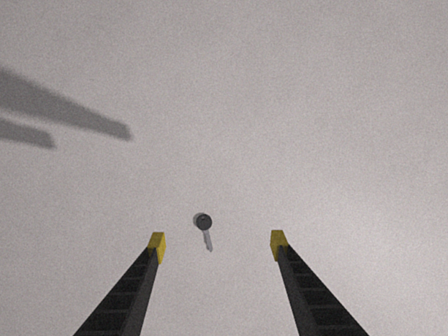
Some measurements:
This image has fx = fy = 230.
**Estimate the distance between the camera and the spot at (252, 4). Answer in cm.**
24.1cm

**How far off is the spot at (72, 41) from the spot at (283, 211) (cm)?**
28.9cm

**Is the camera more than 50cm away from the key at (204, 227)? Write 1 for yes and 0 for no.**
0

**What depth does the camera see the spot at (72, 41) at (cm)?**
21.9cm

